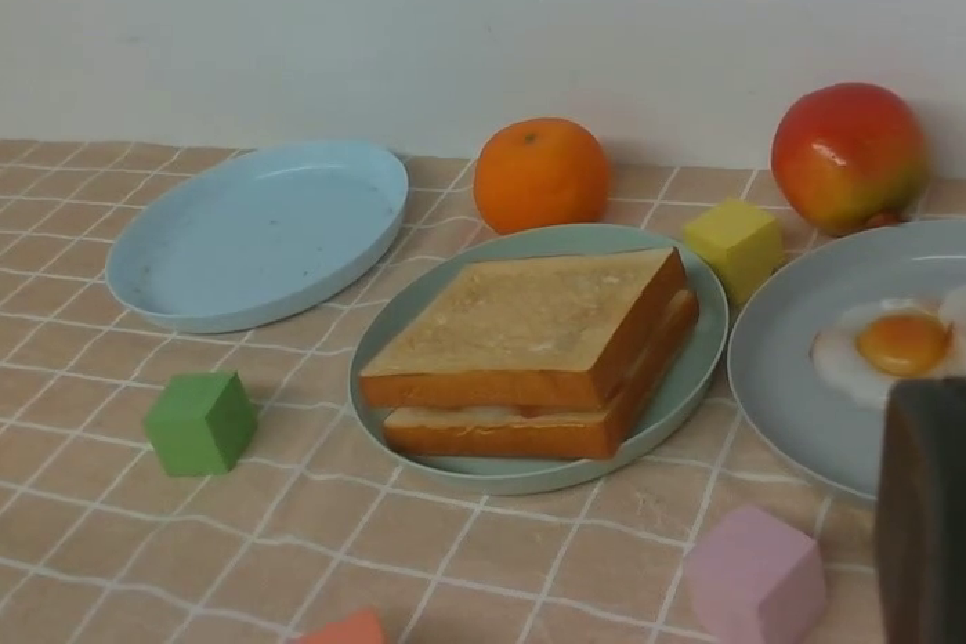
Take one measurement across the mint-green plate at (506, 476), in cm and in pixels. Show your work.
True size: about 18.5 cm
Edge pixels: (359, 421), (726, 298)
Size in pixels = sqrt((726 - 359)^2 + (421 - 298)^2) = 387 px
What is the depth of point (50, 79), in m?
0.933
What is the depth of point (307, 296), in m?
0.697
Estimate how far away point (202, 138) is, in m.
0.903
